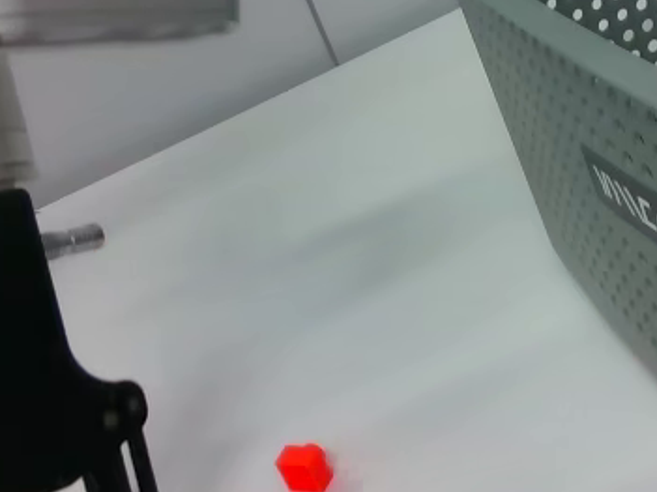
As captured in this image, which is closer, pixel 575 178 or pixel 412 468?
pixel 575 178

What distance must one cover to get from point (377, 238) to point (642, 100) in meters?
0.31

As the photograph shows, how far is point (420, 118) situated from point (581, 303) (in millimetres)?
219

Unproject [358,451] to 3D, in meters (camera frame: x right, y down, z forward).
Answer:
(0.012, 0.079, 0.440)

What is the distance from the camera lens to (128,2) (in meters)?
0.31

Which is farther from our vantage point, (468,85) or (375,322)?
(468,85)

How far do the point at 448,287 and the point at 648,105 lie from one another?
0.838 ft

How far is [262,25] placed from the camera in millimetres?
744

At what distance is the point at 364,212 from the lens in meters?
0.58

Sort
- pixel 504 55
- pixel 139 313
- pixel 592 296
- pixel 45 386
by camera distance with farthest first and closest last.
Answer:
pixel 139 313, pixel 592 296, pixel 504 55, pixel 45 386

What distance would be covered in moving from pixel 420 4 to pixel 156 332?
1.037 ft

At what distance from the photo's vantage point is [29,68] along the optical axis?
2.379 ft

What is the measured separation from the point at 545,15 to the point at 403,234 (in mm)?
251

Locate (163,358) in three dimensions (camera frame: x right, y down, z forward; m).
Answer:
(-0.077, 0.052, 0.547)

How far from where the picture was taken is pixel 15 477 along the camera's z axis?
328 mm

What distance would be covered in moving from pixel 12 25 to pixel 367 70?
0.45 meters

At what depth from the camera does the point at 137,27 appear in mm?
314

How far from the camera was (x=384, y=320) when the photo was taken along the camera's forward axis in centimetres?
50.0

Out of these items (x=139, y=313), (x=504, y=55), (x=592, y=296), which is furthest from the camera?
(x=139, y=313)

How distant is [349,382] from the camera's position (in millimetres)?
475

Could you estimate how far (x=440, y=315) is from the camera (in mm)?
487

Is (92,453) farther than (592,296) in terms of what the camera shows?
No

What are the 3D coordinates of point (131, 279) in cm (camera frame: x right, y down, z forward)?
(-10.4, 1.8, 62.2)
